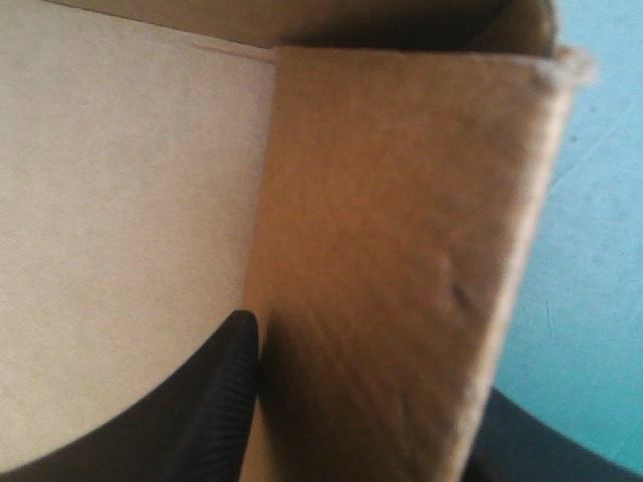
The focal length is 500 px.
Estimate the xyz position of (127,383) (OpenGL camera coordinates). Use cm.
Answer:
(-6.9, -5.9, -17.8)

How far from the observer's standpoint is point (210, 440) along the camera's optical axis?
0.076 metres

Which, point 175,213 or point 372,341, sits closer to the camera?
point 372,341

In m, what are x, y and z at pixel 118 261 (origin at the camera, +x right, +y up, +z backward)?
(-0.068, -0.015, -0.167)

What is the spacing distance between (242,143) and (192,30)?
0.035 metres

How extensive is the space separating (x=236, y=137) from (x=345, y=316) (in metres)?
0.082

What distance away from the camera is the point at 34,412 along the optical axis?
0.184 metres

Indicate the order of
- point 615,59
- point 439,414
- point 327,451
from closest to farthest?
point 439,414 < point 327,451 < point 615,59

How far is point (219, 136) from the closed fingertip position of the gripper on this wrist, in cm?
7.4

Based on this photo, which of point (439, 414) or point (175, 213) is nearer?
point (439, 414)

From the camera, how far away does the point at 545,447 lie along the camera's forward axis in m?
0.068

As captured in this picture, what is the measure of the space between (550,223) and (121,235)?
0.449ft

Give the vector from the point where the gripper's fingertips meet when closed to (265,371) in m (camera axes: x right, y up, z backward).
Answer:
(-0.016, -0.008, -0.007)

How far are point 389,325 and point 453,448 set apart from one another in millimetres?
20

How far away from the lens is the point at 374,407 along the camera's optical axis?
80 mm

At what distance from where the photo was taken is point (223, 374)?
0.291ft

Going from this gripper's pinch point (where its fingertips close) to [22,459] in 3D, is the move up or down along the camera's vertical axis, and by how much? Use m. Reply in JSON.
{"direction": "down", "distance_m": 0.060}

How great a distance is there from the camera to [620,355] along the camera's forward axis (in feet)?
0.525

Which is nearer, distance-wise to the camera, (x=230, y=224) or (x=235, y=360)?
(x=235, y=360)

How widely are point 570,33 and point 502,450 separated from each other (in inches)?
4.76

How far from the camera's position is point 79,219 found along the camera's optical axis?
0.541 feet

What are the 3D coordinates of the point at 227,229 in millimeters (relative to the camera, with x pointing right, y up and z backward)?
(-30, -4, -161)

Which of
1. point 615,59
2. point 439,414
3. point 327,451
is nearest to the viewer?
point 439,414

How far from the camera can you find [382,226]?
0.274ft

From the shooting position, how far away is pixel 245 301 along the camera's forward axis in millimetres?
160

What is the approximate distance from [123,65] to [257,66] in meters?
0.042

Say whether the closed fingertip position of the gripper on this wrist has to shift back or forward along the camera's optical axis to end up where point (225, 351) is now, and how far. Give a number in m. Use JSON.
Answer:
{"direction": "back", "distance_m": 0.027}
